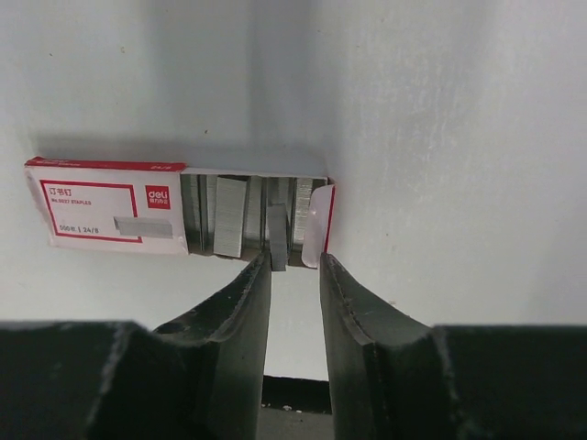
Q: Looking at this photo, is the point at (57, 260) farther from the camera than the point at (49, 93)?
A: Yep.
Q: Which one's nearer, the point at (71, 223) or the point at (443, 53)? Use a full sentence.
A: Between the point at (71, 223) and the point at (443, 53), the one that comes first in depth is the point at (443, 53).
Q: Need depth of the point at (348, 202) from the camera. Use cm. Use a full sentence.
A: The point at (348, 202) appears at a camera distance of 14.6cm.
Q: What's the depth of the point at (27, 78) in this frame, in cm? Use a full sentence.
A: The depth of the point at (27, 78) is 13.9cm.
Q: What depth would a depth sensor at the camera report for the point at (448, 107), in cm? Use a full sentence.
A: The point at (448, 107) sits 12.7cm from the camera.
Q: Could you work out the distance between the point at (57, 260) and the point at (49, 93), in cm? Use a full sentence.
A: From the point at (57, 260) to the point at (49, 93) it is 8.1cm.
